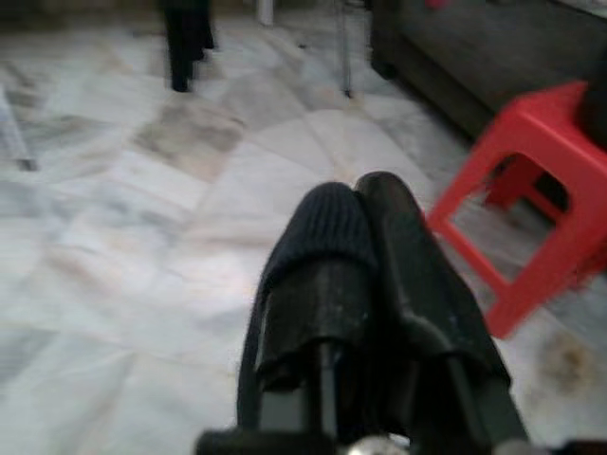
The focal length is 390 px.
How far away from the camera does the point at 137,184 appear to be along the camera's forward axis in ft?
3.422

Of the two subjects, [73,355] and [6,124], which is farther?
[6,124]

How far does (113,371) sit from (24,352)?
0.189m

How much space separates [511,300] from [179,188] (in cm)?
86.3

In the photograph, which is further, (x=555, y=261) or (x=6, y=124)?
(x=6, y=124)

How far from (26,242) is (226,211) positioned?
46.9 centimetres

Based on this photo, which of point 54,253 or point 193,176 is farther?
point 193,176

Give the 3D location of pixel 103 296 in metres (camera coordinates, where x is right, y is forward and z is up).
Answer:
(-0.440, 0.845, -0.160)

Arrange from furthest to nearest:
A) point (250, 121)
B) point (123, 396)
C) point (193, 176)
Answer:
point (250, 121)
point (193, 176)
point (123, 396)

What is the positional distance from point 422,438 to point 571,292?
116.3 centimetres

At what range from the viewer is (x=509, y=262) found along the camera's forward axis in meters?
1.013

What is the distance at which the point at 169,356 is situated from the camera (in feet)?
2.601

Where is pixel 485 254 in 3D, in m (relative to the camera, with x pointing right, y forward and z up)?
(0.483, 1.022, -0.082)

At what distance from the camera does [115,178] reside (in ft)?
3.434

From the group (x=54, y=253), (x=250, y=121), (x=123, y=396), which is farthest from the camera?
(x=250, y=121)

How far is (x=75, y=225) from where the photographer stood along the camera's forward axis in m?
0.940

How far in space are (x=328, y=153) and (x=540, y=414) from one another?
851 mm

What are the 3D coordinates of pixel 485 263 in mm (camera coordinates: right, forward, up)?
(405, 857, -90)

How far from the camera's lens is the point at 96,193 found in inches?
39.62

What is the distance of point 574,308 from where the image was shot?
38.60 inches

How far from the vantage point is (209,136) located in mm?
1198

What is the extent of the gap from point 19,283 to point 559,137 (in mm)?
1133

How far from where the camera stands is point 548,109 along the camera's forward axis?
734 mm
